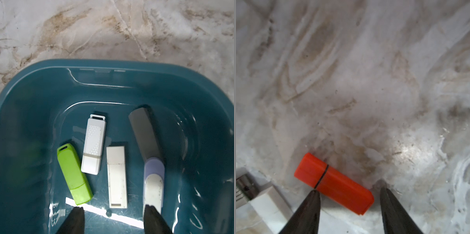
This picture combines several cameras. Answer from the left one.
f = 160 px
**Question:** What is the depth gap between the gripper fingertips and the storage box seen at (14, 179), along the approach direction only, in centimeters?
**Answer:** Looks like 3.5 centimeters.

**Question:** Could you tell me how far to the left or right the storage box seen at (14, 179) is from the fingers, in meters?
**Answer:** 0.085 meters to the left, roughly.

